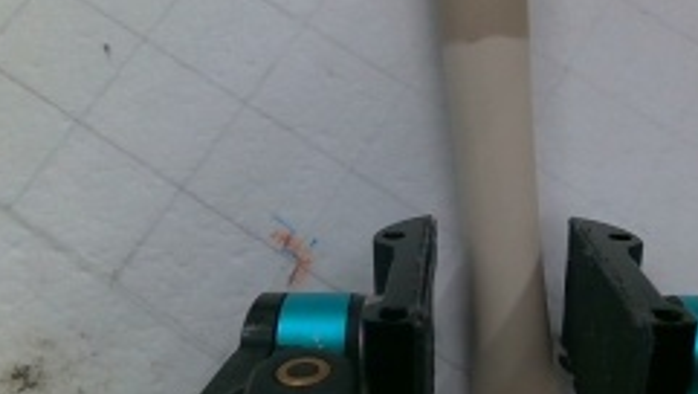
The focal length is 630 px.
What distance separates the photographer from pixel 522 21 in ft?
0.401

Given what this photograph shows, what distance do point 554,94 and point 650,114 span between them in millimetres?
19

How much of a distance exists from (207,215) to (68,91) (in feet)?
0.120

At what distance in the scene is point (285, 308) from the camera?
7.8cm

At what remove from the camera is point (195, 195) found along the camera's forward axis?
0.392ft

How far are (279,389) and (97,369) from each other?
6.1 centimetres

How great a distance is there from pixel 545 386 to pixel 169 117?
0.083 m

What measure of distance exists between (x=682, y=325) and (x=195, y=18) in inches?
4.11

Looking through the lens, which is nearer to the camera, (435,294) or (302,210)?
(435,294)

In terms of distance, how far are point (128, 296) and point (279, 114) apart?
42 millimetres

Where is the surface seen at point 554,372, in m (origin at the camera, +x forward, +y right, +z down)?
(0.092, 0.032, 0.027)

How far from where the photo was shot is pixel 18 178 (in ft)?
0.406

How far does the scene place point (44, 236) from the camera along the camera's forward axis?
12.0 centimetres

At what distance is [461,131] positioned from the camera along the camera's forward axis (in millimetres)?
117

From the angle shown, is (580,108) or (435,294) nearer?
(435,294)

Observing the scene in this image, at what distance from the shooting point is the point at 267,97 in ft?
0.405

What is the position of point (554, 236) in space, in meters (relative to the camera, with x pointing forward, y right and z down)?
(0.101, 0.034, 0.006)

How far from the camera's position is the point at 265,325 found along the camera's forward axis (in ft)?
0.250

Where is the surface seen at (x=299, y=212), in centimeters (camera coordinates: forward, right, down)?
(11.7, -0.8, 0.3)

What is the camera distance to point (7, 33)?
132mm
